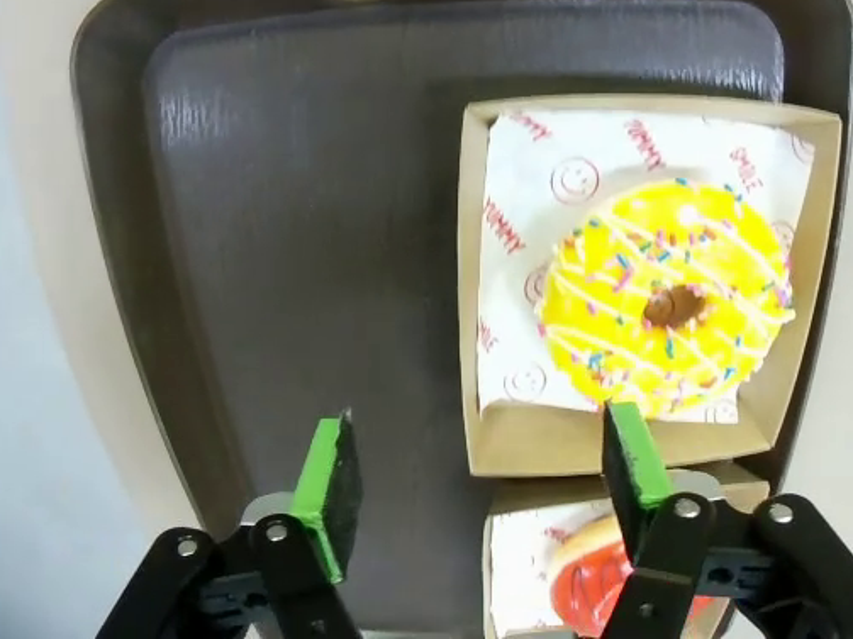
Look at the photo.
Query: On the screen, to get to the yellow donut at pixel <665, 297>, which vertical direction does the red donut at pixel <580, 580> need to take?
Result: up
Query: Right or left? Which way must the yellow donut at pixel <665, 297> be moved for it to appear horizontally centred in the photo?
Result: left
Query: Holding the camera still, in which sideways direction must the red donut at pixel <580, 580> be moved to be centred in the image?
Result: left
